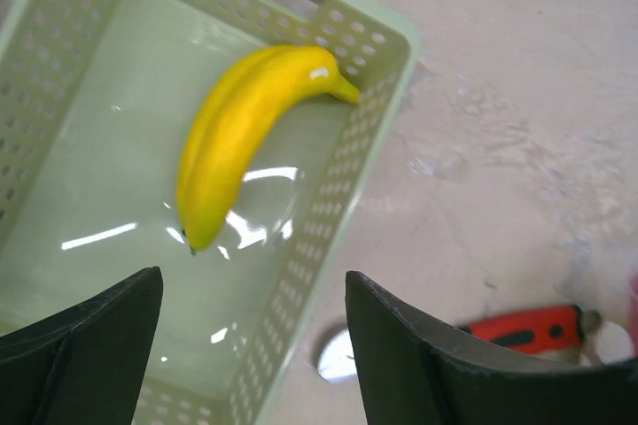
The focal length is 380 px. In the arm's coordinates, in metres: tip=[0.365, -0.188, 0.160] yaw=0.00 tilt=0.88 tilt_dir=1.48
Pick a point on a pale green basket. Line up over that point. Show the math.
Pale green basket: at (353, 178)
Spot straight below the gripper: (239, 253)
Error right in the image ≈ 0.064 m
Error up in the image ≈ 0.050 m
Image right, in the arm's axes = (cos(yaw), sin(yaw)) = (cos(0.00), sin(0.00)) = (1.000, 0.000)
Image up, in the arm's axes = (-sin(yaw), cos(yaw)) = (0.000, 1.000)
Move = error right * image right + error up * image up = 0.064 * (1.000, 0.000) + 0.050 * (0.000, 1.000) = (0.064, 0.050) m
Target = tip + move = (0.365, -0.188) + (0.064, 0.050) = (0.429, -0.138) m
Length of the move = sqrt(0.064^2 + 0.050^2) = 0.081 m
Lined up already (within 0.02 m)? 0.081 >= 0.02, so no
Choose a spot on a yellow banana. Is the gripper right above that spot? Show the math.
Yellow banana: at (241, 115)
Spot straight below the gripper: (239, 253)
Error right in the image ≈ -0.003 m
Error up in the image ≈ 0.085 m
Image right, in the arm's axes = (cos(yaw), sin(yaw)) = (cos(0.00), sin(0.00)) = (1.000, 0.000)
Image up, in the arm's axes = (-sin(yaw), cos(yaw)) = (0.000, 1.000)
Move = error right * image right + error up * image up = -0.003 * (1.000, 0.000) + 0.085 * (0.000, 1.000) = (-0.003, 0.085) m
Target = tip + move = (0.365, -0.188) + (-0.003, 0.085) = (0.362, -0.103) m
Length of the move = sqrt((-0.003)^2 + 0.085^2) = 0.085 m
Lined up (within 0.02 m)? 0.085 >= 0.02, so no
